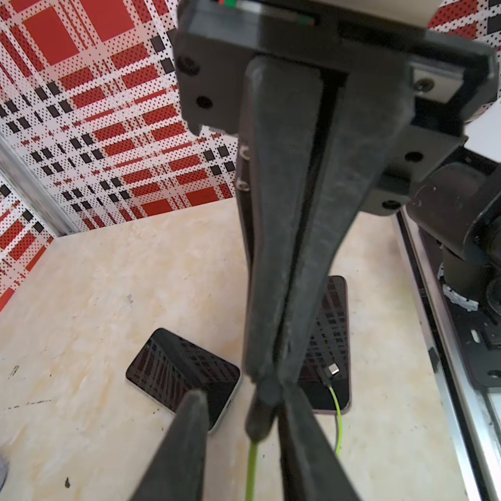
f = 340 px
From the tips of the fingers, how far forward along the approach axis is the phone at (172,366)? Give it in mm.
227 mm

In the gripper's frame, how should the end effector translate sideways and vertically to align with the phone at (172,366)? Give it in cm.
8.1 cm left, 25.0 cm down

